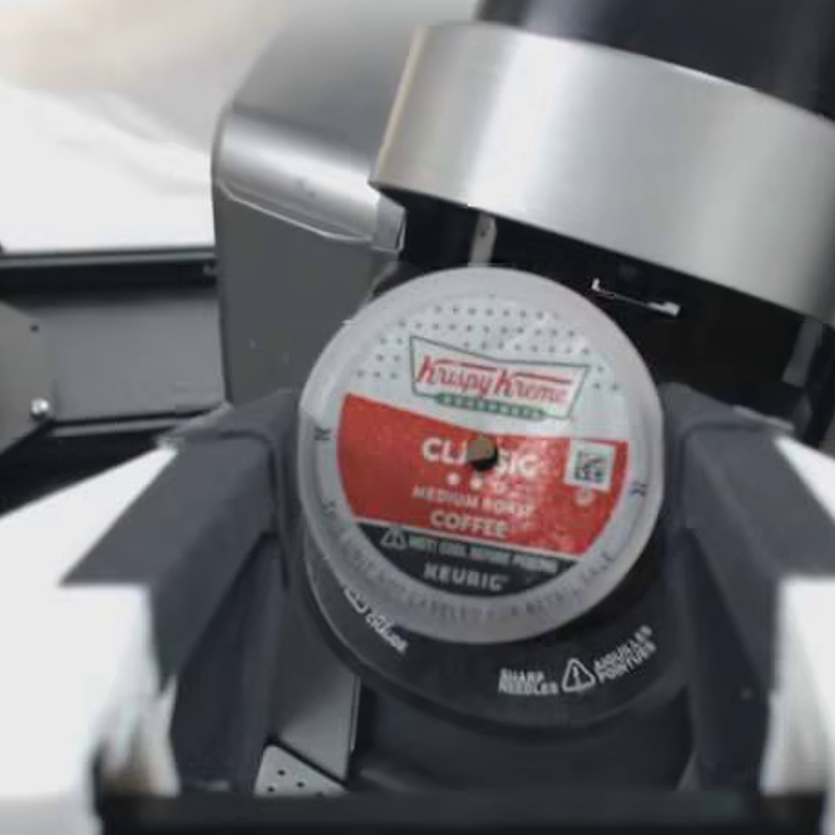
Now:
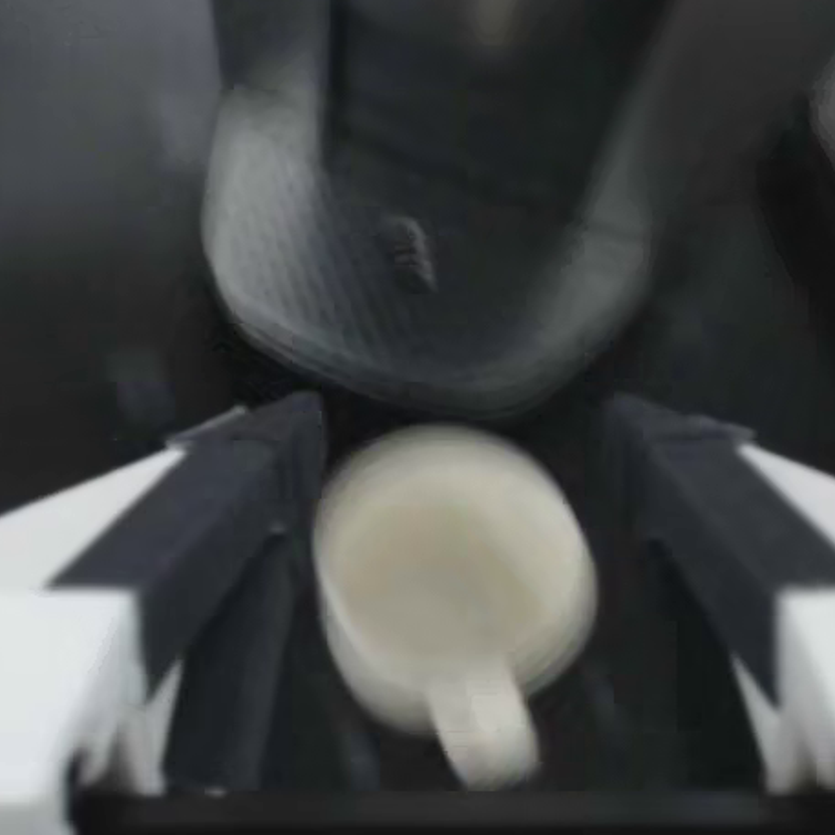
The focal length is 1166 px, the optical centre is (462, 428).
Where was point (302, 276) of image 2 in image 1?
out of view
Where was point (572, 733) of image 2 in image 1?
out of view
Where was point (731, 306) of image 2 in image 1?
out of view
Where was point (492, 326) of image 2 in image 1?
out of view
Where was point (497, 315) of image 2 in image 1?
out of view
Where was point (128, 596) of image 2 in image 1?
on the gripper
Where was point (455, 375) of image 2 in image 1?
out of view
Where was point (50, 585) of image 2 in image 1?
on the gripper
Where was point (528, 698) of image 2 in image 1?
out of view
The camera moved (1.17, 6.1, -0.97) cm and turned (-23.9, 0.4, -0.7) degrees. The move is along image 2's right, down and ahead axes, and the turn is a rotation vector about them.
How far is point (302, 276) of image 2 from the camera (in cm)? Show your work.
Same point in image 1: out of view, so can't triangulate
Depth ≈ 44.2 cm
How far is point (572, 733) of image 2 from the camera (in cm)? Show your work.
Same point in image 1: out of view, so can't triangulate
Depth ≈ 41.1 cm
